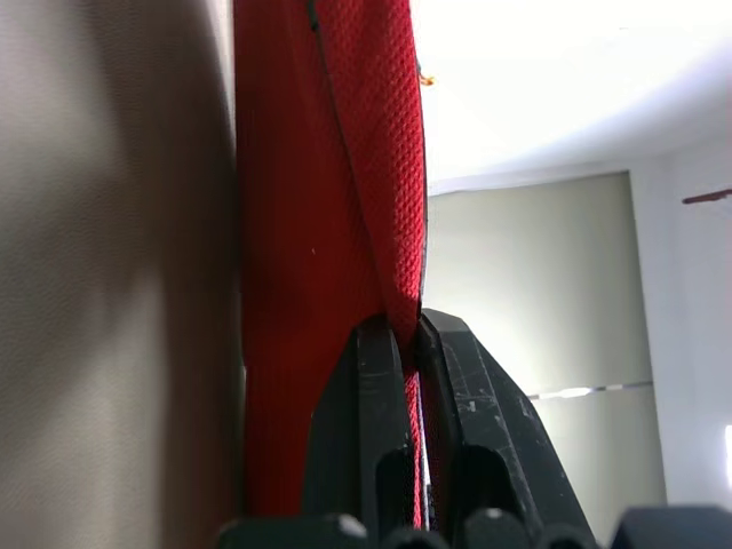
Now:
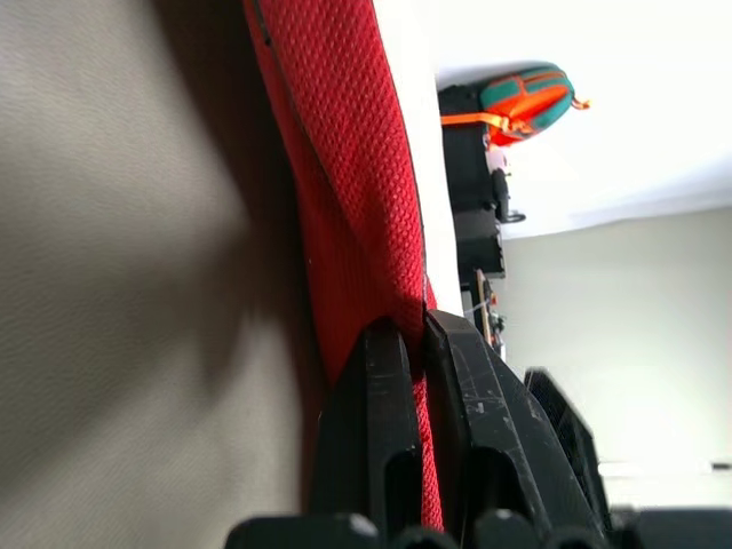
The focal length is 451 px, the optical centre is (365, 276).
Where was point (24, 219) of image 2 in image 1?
out of view
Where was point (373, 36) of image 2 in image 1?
moved
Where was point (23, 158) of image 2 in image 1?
out of view
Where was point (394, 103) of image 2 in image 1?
moved
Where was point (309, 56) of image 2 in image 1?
moved
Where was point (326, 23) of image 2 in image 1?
moved
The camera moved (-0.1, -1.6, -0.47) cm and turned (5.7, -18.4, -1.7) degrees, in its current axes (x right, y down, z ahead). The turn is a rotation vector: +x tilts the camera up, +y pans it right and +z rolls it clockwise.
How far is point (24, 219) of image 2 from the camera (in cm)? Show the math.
In image 1: out of view, so can't triangulate
Depth by eye ≈ 6.4 cm
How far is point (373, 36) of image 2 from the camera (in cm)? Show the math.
In image 1: it moved, so can't triangulate
Depth by eye ≈ 7.3 cm
